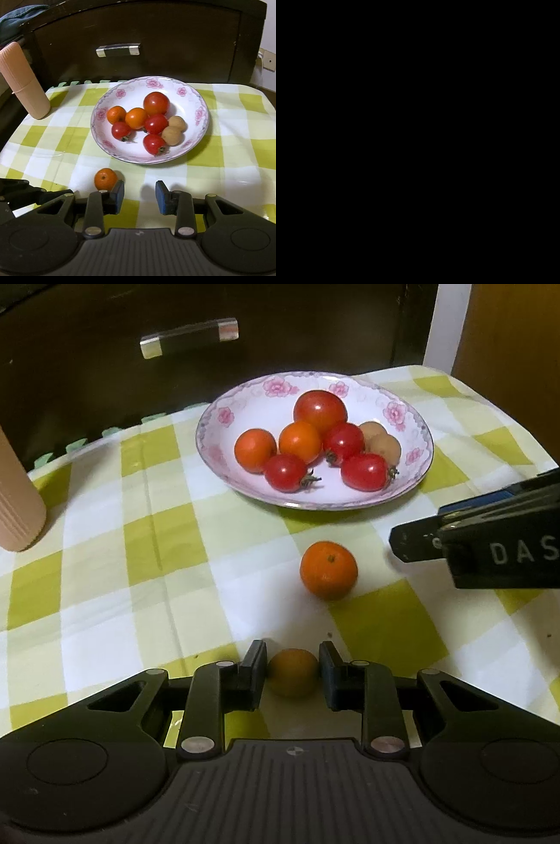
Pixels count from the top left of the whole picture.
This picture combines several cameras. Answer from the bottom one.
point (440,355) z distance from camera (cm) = 69.6
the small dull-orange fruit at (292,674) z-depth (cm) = 14.1
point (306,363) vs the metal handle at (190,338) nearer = metal handle at (190,338)
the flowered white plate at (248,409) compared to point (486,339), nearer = flowered white plate at (248,409)
